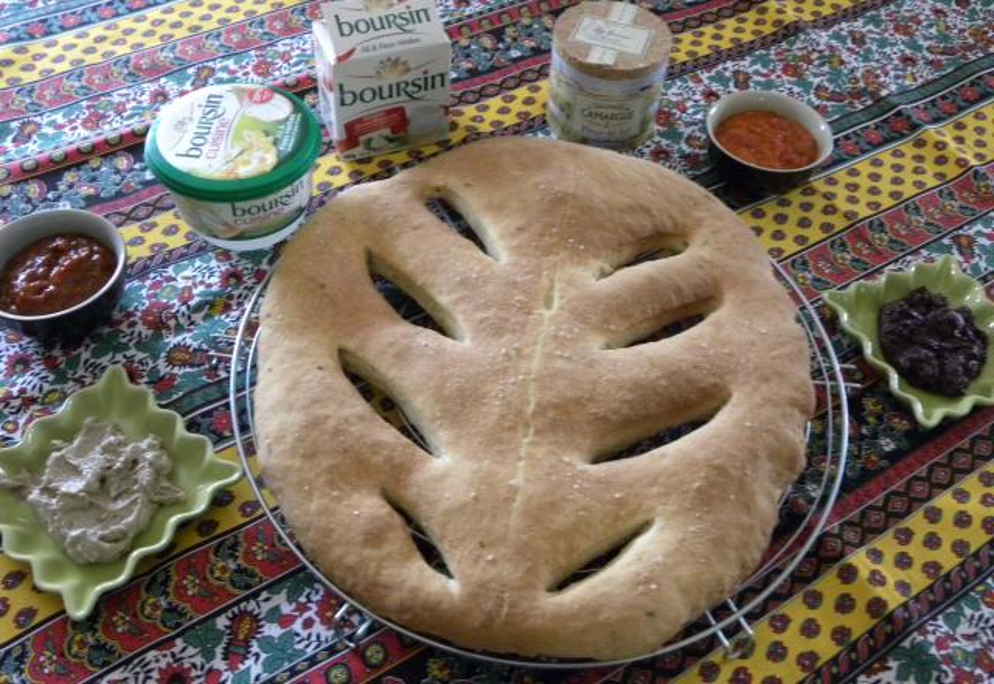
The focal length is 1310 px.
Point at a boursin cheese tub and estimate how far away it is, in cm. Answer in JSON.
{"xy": [236, 162], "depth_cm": 77.0}
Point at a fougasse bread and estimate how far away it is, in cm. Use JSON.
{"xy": [535, 400], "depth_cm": 71.5}
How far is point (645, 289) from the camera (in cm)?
76.7
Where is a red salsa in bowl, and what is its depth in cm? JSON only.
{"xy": [768, 140], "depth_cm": 90.5}
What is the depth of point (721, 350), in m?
0.745
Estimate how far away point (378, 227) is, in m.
0.785
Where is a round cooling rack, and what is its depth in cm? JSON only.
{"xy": [705, 627], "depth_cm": 70.3}
